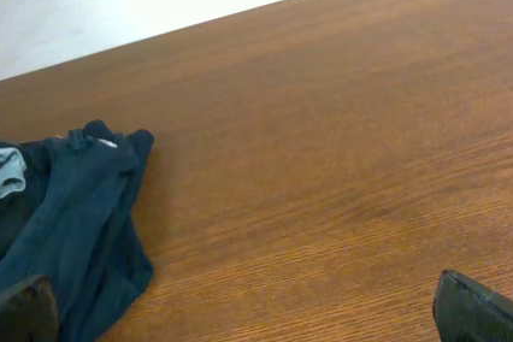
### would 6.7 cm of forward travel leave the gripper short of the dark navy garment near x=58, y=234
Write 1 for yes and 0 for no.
1

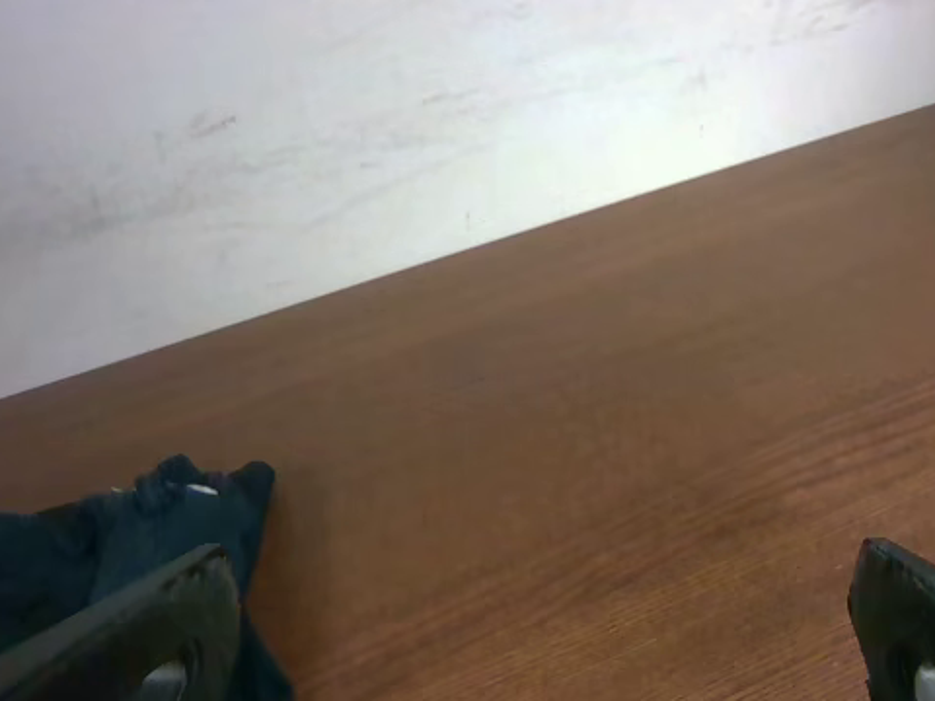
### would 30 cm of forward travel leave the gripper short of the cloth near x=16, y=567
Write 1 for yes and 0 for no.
0

